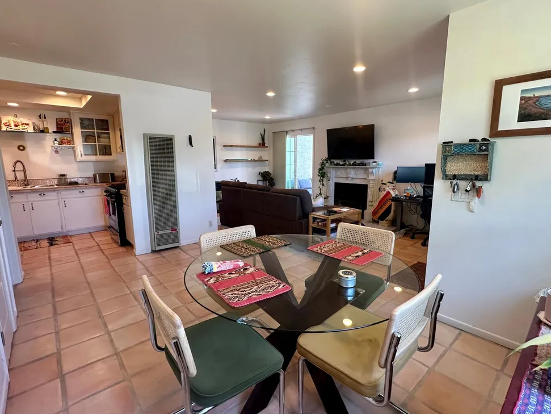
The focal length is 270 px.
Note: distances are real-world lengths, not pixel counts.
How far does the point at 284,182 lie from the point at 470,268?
5.84 meters

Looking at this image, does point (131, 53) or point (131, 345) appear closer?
point (131, 345)

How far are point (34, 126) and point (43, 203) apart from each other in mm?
1338

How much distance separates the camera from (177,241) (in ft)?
13.8

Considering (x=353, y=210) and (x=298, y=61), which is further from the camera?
(x=353, y=210)

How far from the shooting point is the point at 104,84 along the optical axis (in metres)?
3.34

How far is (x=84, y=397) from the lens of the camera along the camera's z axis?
1612 millimetres

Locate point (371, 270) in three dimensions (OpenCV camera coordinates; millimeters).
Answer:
(613, 401, 1745)

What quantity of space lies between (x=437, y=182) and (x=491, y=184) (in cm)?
34

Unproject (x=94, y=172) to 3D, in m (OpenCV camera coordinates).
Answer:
(-3.47, -0.67, 5.31)

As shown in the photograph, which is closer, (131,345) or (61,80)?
(131,345)

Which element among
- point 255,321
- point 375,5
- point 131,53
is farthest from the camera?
point 131,53

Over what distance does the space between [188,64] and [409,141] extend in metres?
4.02

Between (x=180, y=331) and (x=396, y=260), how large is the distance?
1.48m

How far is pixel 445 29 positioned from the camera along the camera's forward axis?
7.21ft

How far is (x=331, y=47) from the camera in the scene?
2572 millimetres

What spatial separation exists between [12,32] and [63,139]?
3131mm

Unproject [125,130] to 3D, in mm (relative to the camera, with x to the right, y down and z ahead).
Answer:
(-1931, -991, 3561)

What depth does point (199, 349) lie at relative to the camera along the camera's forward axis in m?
1.33

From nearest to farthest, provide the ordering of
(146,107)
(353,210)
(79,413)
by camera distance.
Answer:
(79,413) < (146,107) < (353,210)

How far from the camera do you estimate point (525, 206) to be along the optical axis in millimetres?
1788

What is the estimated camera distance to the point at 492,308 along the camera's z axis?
200 centimetres

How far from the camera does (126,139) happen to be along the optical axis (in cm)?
357
